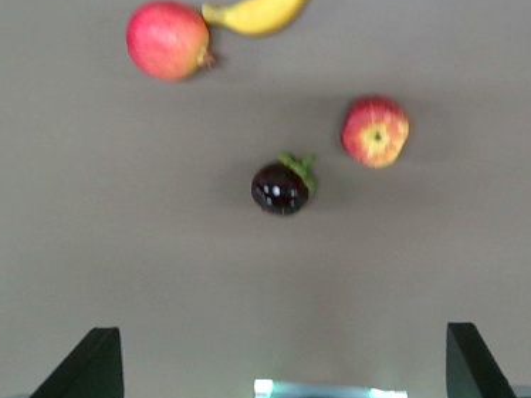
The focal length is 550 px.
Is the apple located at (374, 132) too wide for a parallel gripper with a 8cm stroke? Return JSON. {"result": false}
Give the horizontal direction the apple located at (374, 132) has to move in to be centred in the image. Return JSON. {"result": "left"}
